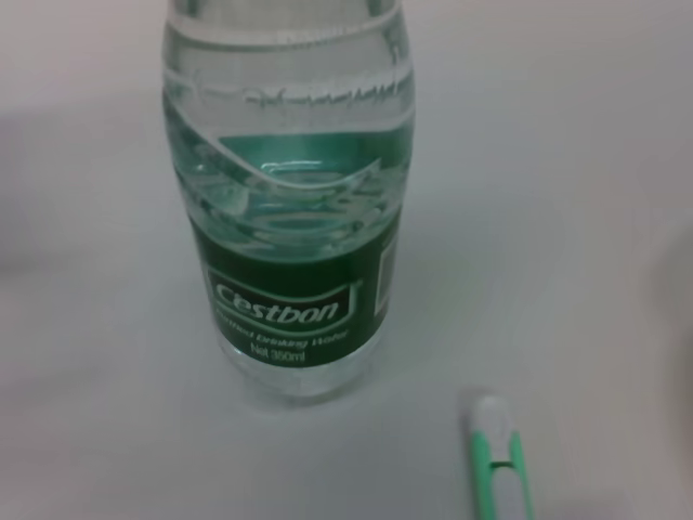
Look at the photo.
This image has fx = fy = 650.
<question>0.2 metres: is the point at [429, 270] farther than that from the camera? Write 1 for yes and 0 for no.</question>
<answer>1</answer>
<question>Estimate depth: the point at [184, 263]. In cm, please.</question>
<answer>~25.6 centimetres</answer>
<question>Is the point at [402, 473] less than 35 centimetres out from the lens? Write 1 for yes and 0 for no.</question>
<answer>1</answer>
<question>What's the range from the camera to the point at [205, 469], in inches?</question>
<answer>~8.2 inches</answer>
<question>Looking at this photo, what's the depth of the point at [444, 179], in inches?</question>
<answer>~11.4 inches</answer>
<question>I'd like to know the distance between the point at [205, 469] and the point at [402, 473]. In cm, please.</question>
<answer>~6.2 centimetres</answer>
